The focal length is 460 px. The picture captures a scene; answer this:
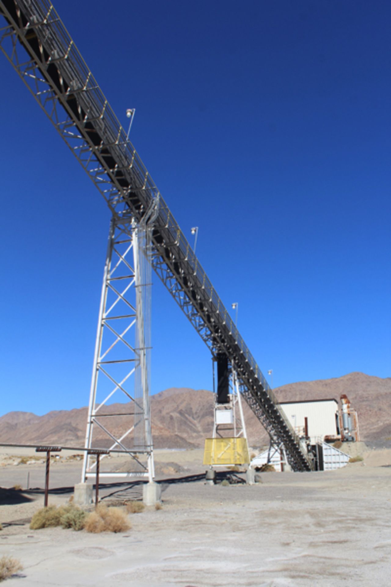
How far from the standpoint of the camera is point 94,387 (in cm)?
1547

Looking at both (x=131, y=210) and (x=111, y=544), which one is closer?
(x=111, y=544)

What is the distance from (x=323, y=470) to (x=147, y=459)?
25661 millimetres

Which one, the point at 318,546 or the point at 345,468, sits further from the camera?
the point at 345,468

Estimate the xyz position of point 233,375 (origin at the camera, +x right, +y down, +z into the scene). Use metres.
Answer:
(2.04, 4.36, 24.27)

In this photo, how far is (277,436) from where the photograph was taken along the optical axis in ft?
98.6

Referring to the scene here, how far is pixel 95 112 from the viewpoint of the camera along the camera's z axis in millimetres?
14094

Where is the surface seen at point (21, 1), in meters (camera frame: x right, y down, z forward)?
(-4.42, -7.39, 11.58)

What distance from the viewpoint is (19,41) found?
12.1 metres

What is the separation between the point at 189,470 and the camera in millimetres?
38125

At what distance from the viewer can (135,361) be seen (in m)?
15.7

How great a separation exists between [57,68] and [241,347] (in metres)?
16.3

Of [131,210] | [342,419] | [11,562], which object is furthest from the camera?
[342,419]

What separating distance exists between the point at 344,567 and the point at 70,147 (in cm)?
1299

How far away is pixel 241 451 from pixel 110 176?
15.0 m

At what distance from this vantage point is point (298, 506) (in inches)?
569

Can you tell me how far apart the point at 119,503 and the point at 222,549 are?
7565 mm

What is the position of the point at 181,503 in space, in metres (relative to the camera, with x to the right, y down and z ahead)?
(-0.48, 7.15, 15.54)

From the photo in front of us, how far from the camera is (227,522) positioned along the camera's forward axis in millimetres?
11320

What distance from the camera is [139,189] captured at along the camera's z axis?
641 inches

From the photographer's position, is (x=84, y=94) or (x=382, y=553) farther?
(x=84, y=94)

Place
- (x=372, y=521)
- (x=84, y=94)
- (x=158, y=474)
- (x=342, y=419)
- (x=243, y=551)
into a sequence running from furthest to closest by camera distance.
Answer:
(x=342, y=419)
(x=158, y=474)
(x=84, y=94)
(x=372, y=521)
(x=243, y=551)

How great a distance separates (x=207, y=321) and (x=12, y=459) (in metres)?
44.6
